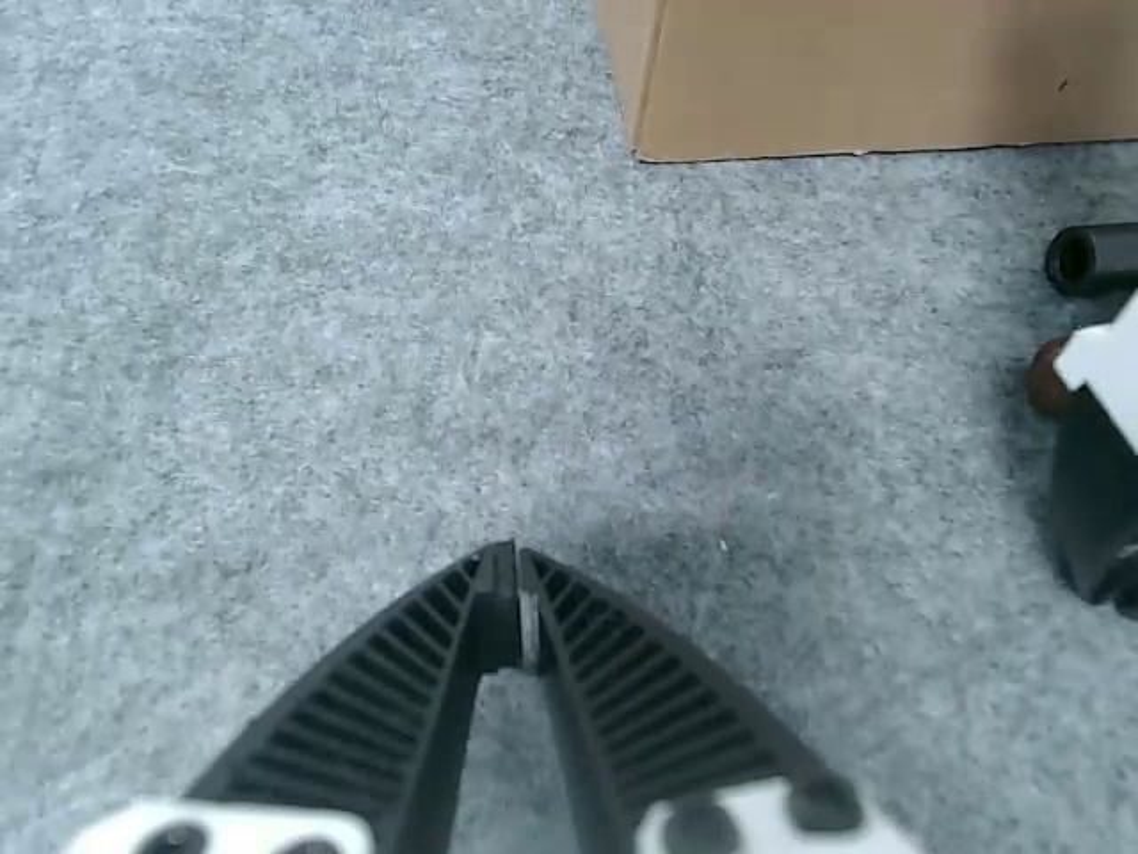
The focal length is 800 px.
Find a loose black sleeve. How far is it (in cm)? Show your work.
Location: (1087, 258)
Endpoints: (1090, 225), (1090, 298)
Size in pixels = 298 - 225 = 73 px
Actual size ≈ 1.9 cm
Depth = focal length · actual size / size in pixels = 800 · 1.9 / 73 = 20.8 cm
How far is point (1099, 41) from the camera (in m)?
0.207
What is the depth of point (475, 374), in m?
0.195
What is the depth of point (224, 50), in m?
0.235
